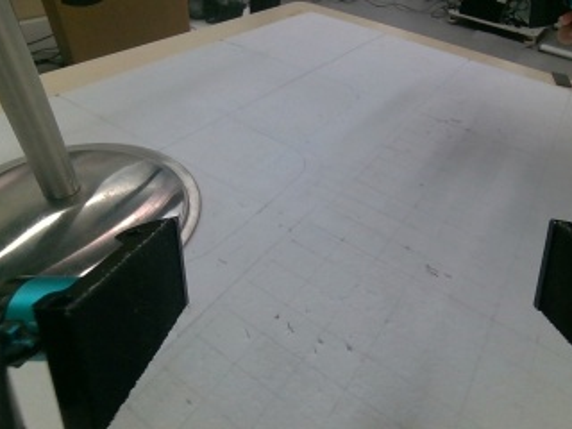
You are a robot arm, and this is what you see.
From the lens, the spot at (437,394) is about 6.7 inches away.
Along the camera's viewing axis, the spot at (158,118) is 13.1 inches out.
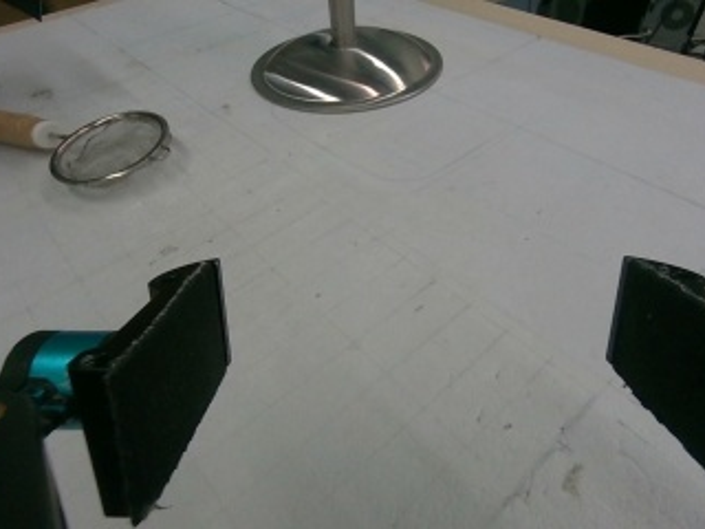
From the lens, the spot at (69,80) is about 15.5 inches away.
Along the camera's viewing axis, the spot at (501,56) is 14.5 inches out.
